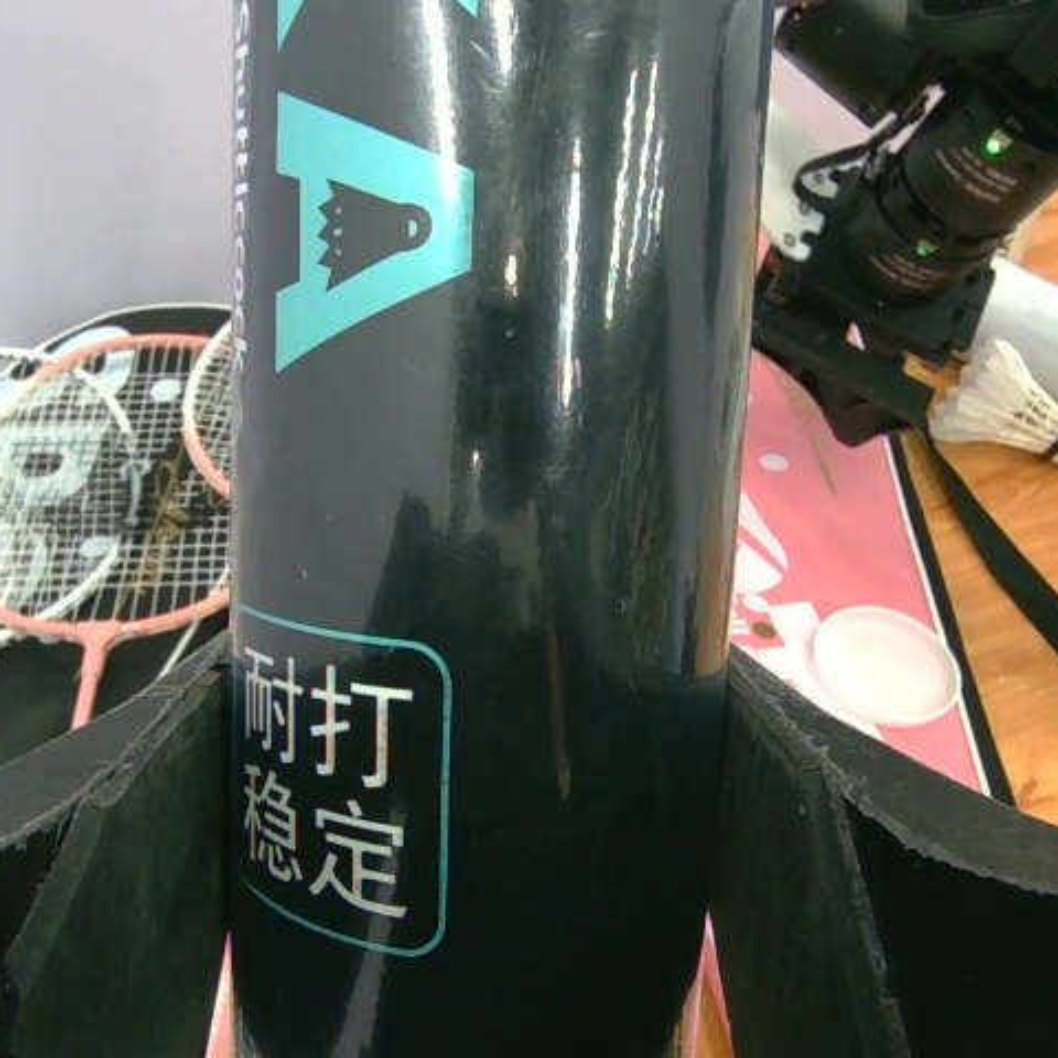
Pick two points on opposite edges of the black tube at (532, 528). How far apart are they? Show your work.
Actual span ≈ 5.4 cm
Endpoints: (236, 526), (732, 531)
Span in pixels = √((732 − 236)² + (531 − 526)²) = 496 px
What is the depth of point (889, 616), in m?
0.466
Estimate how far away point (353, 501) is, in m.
0.093
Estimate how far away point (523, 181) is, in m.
0.086
